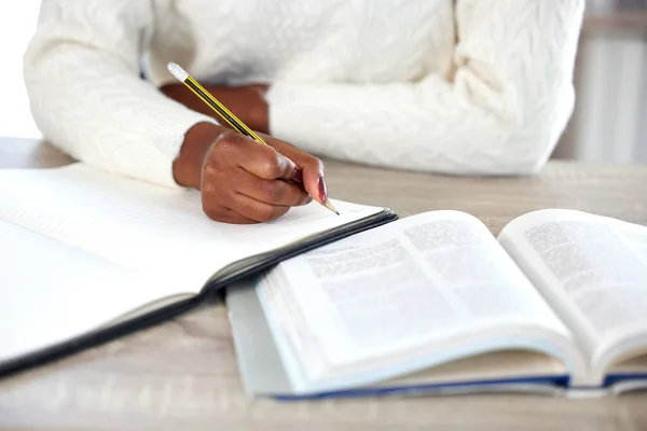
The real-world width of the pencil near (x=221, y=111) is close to 0.3 inches.
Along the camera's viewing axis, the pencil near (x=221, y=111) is 37.4 inches out.
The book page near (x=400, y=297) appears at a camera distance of 31.0 inches.
